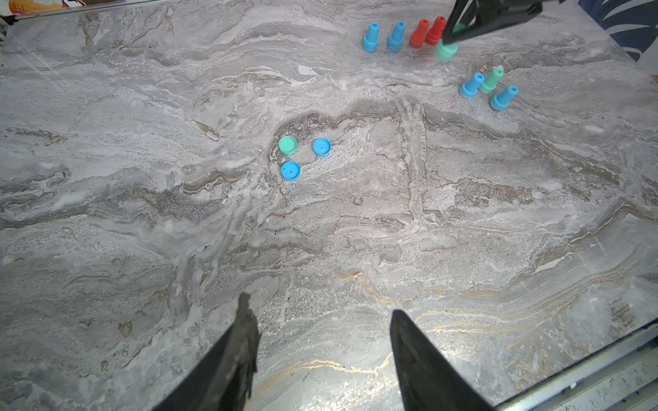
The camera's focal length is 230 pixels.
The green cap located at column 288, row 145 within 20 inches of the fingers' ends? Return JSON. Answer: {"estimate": true}
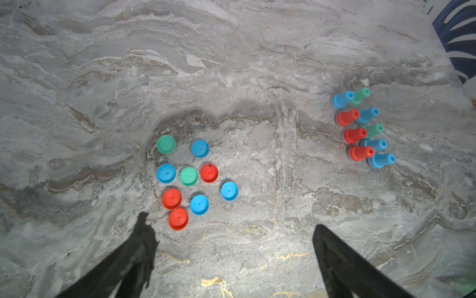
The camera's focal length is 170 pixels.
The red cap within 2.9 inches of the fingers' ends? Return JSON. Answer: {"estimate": false}
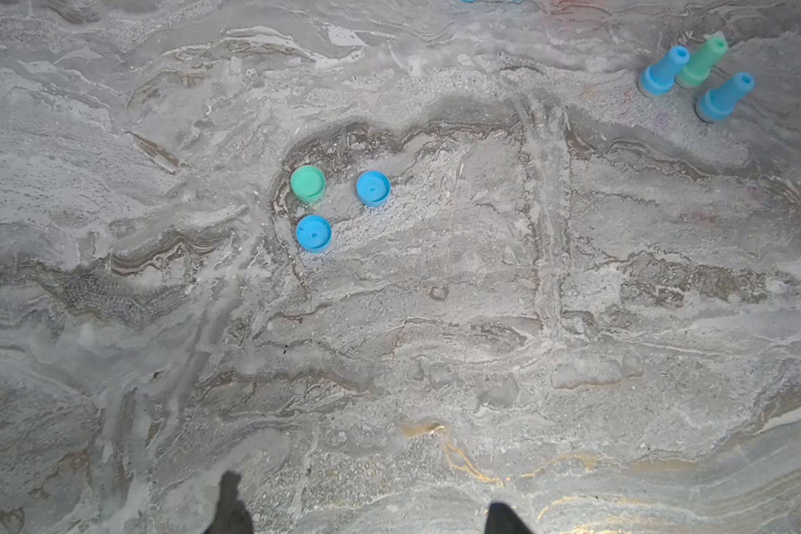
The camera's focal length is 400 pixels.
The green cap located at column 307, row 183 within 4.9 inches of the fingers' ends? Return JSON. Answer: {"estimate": false}
